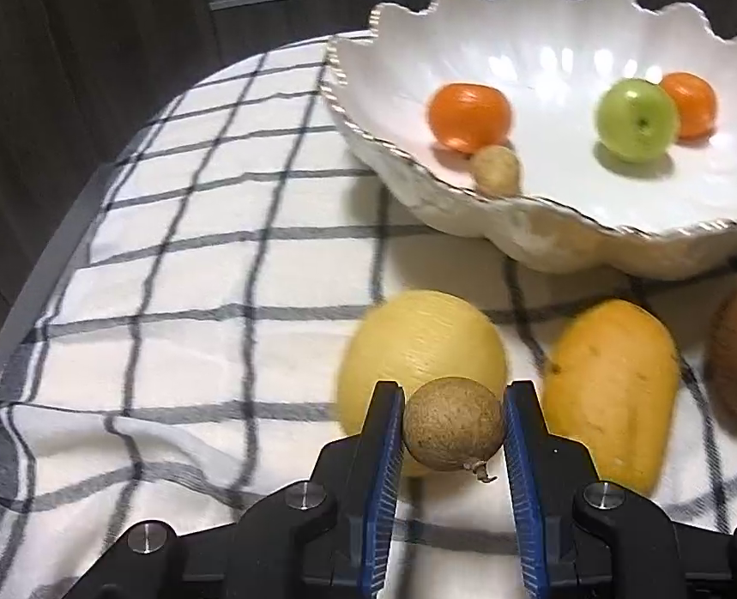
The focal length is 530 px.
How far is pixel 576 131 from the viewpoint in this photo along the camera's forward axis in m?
0.298

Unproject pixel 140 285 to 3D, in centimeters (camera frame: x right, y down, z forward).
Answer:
(-12.1, -0.6, 26.2)

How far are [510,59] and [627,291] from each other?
20.8 cm

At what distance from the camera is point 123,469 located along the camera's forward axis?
0.189 m

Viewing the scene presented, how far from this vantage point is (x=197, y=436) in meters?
0.199

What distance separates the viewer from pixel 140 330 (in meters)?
0.239

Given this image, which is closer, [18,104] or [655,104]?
[655,104]

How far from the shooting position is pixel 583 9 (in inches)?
12.91

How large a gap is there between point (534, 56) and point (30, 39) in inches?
39.38

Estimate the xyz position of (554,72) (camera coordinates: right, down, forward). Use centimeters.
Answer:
(13.1, -16.5, 34.0)

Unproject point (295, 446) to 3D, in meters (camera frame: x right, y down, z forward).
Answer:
(-0.028, 0.055, 0.193)

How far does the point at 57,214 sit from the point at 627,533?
1.192 m

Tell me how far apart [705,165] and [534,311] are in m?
0.158

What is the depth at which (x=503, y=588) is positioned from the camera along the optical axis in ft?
0.481

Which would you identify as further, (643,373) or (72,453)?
(72,453)

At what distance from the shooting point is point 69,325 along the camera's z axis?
0.247 metres

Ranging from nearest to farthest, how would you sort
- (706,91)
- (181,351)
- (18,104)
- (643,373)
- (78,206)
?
1. (643,373)
2. (181,351)
3. (706,91)
4. (18,104)
5. (78,206)

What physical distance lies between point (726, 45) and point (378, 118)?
0.810 ft

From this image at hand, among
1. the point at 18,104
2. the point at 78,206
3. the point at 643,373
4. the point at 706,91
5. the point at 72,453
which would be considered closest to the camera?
the point at 643,373

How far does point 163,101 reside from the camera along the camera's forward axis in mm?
1003

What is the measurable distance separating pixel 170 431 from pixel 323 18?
0.866m

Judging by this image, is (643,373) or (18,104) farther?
(18,104)

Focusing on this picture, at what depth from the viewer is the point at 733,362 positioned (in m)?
0.154
